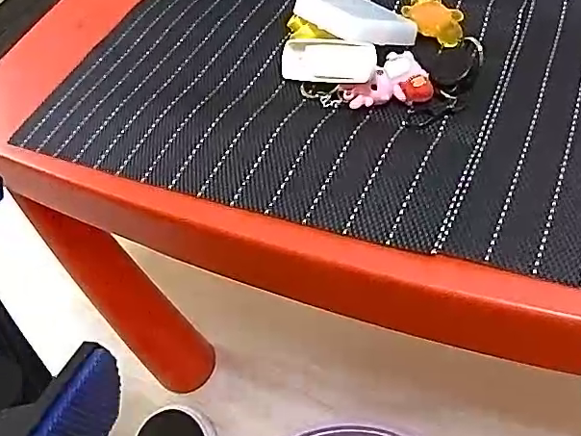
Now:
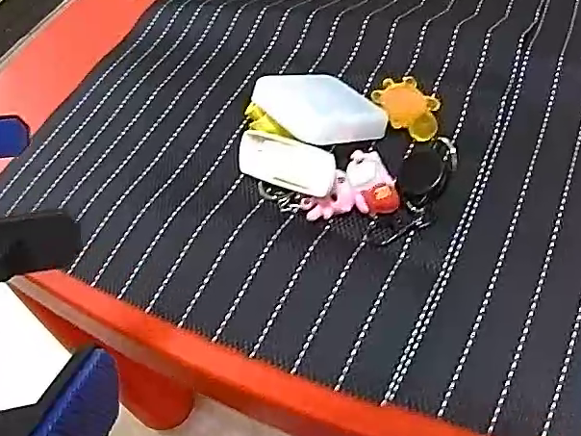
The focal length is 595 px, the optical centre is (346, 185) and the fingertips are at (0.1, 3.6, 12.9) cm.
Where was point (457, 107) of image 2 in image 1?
[479, 19]
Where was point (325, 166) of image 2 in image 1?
[365, 60]
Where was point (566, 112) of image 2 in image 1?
[577, 24]
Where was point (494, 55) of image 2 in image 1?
out of view
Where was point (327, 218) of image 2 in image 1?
[368, 106]
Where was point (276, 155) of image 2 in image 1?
[318, 57]
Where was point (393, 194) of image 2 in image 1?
[428, 84]
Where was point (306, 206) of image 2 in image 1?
[348, 97]
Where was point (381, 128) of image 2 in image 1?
[412, 36]
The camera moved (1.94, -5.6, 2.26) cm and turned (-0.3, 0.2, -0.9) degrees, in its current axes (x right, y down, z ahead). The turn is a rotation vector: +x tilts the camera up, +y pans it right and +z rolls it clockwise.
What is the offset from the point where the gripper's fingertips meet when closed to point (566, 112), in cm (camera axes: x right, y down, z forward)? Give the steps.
In image 1: (577, 24)
Lens distortion: too large to triangulate
Estimated depth ≈ 30.2 cm
Right of the camera ≈ 11.8 cm
Down from the camera ≈ -3.9 cm
From the fingertips = (right, down, depth) - fingertips = (11.8, -3.9, 30.2) - (0.1, 3.6, 12.9) = (11.7, -7.5, 17.3) cm
Would the fingertips close on that exact spot? no
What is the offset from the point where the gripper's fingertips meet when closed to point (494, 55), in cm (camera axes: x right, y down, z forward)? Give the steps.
In image 1: out of view, so can't triangulate
Estimated depth ≈ 32.9 cm
Right of the camera ≈ 8.5 cm
Down from the camera ≈ -7.5 cm
From the fingertips = (right, down, depth) - fingertips = (8.5, -7.5, 32.9) - (0.1, 3.6, 12.9) = (8.4, -11.1, 20.0) cm
Would the fingertips close on that exact spot? no
